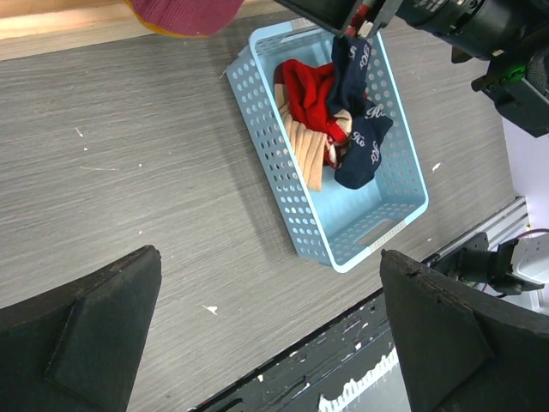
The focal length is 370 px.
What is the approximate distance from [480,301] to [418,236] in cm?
62.0

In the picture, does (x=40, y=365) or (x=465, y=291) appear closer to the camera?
(x=40, y=365)

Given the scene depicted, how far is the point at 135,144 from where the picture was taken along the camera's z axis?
0.404 meters

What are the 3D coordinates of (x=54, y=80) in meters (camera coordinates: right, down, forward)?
(-0.216, -0.124, 0.363)

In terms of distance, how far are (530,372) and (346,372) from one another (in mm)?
553

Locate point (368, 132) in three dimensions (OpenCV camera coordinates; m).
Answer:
(0.127, -0.099, 0.501)

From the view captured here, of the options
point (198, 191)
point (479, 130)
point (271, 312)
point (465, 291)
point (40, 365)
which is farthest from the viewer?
point (479, 130)

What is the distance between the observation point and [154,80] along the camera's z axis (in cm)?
41.6

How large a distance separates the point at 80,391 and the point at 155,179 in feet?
1.137

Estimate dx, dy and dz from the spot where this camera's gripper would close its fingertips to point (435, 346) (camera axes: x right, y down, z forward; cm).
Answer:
(4.5, 1.9, -5.2)

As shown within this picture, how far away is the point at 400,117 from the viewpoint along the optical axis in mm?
522

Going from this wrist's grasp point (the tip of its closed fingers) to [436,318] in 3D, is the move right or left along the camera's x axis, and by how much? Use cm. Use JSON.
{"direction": "right", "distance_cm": 4.5}

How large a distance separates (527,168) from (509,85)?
734mm

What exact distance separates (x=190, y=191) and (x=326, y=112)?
19.6cm

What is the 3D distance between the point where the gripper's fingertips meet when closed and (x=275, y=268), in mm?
357

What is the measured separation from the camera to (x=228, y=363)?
1.511 feet

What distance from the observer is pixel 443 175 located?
2.354ft

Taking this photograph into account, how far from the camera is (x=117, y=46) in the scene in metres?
0.395

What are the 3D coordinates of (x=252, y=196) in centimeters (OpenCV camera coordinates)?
(-2.8, -1.2, 48.2)

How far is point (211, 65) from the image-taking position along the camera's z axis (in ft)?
1.489

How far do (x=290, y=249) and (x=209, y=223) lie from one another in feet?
0.411

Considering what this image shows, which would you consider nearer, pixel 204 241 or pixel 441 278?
pixel 441 278

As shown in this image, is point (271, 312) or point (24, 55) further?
point (271, 312)

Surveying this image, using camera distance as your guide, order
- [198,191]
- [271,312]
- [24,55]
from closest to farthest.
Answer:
[24,55] < [198,191] < [271,312]

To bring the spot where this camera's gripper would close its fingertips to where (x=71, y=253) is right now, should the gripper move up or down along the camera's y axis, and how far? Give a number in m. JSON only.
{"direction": "down", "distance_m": 0.029}

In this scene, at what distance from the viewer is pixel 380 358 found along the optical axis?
60.4 cm

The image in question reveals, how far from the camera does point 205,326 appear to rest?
17.49 inches
